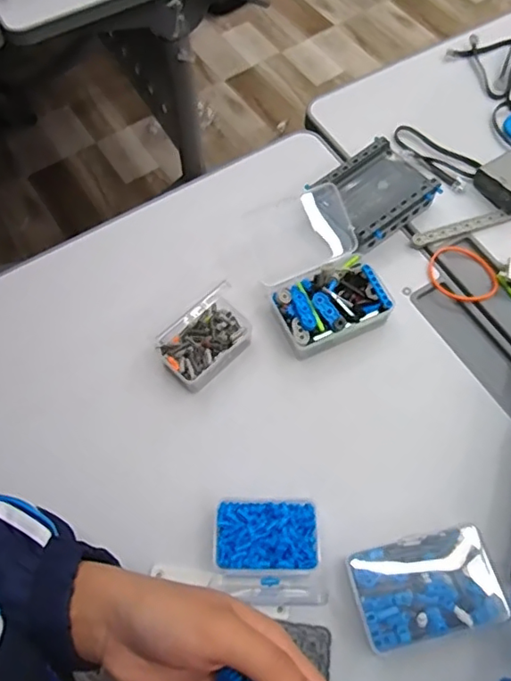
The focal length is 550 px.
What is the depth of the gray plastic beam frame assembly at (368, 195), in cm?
51.9
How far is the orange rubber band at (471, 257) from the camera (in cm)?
50.3
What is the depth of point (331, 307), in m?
0.46
